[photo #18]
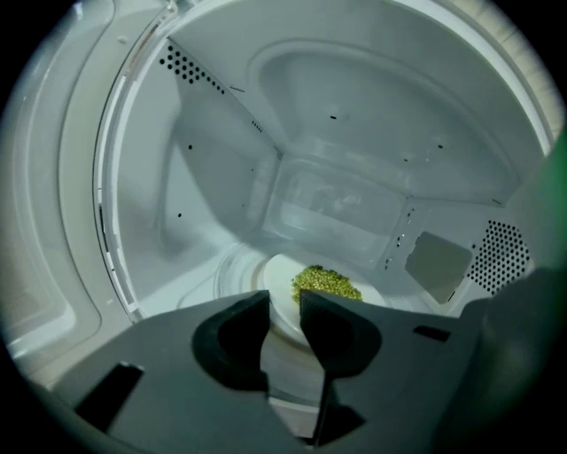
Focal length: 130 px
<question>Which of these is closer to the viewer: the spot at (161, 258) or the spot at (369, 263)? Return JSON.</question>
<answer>{"result": "spot at (161, 258)"}</answer>
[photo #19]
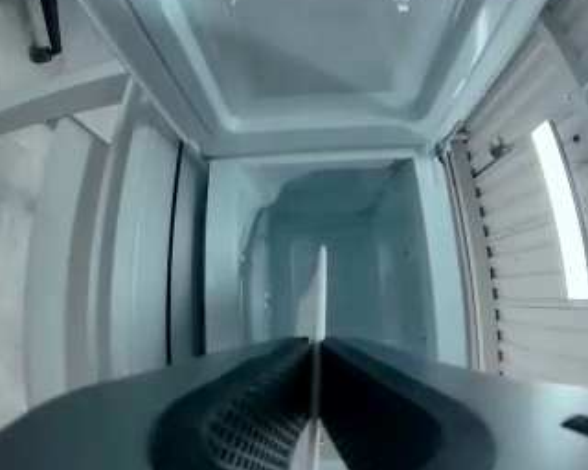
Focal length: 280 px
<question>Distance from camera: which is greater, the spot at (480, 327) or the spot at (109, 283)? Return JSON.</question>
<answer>{"result": "spot at (480, 327)"}</answer>
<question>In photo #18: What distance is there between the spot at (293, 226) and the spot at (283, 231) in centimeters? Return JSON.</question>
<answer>{"result_cm": 2.2}</answer>
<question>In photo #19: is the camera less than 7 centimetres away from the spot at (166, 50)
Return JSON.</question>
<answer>{"result": false}</answer>
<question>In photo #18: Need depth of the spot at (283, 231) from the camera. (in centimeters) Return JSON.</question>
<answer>{"result_cm": 24.9}</answer>
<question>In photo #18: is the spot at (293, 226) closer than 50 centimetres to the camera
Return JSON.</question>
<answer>{"result": true}</answer>
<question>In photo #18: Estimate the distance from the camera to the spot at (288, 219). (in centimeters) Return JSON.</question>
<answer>{"result_cm": 24.8}</answer>
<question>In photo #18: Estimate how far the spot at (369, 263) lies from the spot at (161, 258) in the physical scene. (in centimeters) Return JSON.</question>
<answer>{"result_cm": 31.9}</answer>
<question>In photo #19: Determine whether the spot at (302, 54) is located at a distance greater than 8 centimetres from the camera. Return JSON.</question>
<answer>{"result": true}</answer>
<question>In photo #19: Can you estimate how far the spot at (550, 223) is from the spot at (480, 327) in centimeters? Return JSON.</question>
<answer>{"result_cm": 128.5}</answer>
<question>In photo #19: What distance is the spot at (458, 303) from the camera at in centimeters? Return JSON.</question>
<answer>{"result_cm": 20.2}</answer>
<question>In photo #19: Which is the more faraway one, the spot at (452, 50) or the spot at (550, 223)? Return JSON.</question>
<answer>{"result": "spot at (550, 223)"}</answer>
